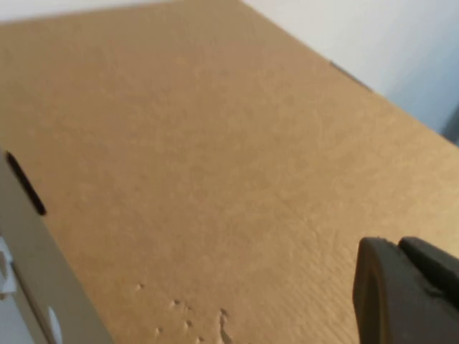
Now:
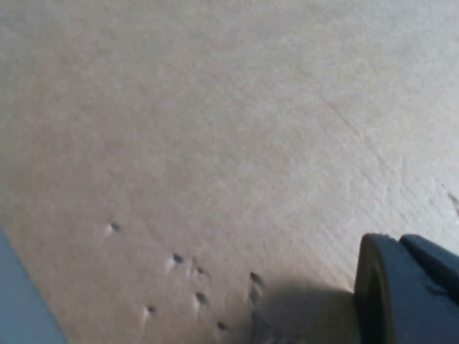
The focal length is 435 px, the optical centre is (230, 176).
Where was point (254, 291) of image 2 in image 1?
[222, 319]
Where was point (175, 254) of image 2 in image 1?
[175, 299]
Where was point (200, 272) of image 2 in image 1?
[189, 309]
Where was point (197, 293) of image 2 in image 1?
[187, 320]
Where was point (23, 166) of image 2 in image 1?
[93, 256]
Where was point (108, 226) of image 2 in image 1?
[137, 285]
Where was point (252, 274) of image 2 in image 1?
[221, 309]
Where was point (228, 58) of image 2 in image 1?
[214, 180]
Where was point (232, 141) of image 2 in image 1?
[213, 231]
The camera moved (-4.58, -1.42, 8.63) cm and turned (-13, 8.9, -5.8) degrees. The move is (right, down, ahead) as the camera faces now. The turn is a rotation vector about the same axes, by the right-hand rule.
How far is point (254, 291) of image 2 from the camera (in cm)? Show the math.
Same point in image 1: (222, 319)
Lens distortion: small
Corrected for the turn = (222, 319) rotated by (13, -8.9, 5.8) degrees = (146, 212)
Shift in x = 146 - 254 = -108 px
Pixels from centre = 146 - 230 = -84 px
Depth = (focal length * move right - pixels from centre * move ahead) / shift = (435 * (-4.58) - (-84) * 8.63) / (-108) = (-1992.3 - (-724.92)) / (-108) = -1267.38 / (-108) = 11.7 cm
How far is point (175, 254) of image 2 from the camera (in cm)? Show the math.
Same point in image 1: (175, 299)
Lens distortion: small
Corrected for the turn = (175, 299) rotated by (13, -8.9, 5.8) degrees = (100, 190)
Shift in x = 100 - 175 = -75 px
Pixels from centre = 100 - 230 = -130 px
Depth = (focal length * move right - pixels from centre * move ahead) / shift = (435 * (-4.58) - (-130) * 8.63) / (-75) = (-1992.3 - (-1121.9)) / (-75) = -870.4 / (-75) = 11.6 cm
